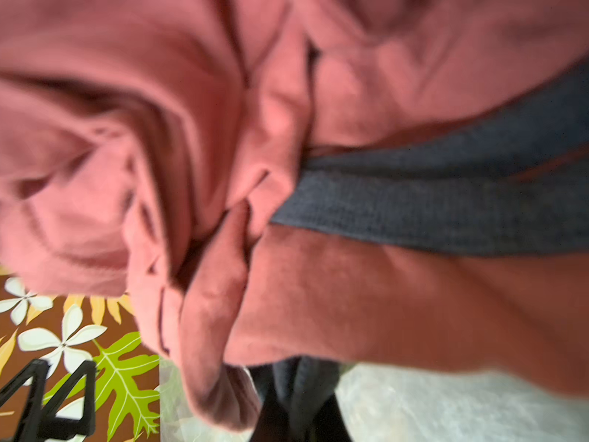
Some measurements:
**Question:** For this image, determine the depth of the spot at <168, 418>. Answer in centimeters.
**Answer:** around 50.1 cm

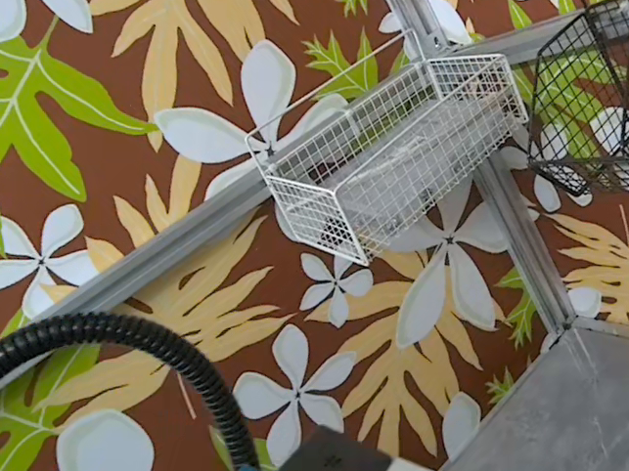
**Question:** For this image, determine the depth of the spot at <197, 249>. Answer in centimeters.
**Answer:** around 74.8 cm

